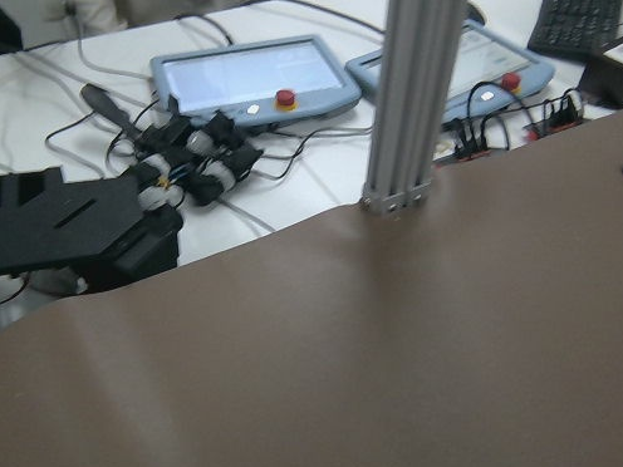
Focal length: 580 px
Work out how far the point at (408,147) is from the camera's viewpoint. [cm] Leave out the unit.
55.2
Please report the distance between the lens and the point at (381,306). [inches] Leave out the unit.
20.5
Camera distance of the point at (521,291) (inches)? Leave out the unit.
21.3
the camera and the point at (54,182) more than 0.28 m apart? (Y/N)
Y.
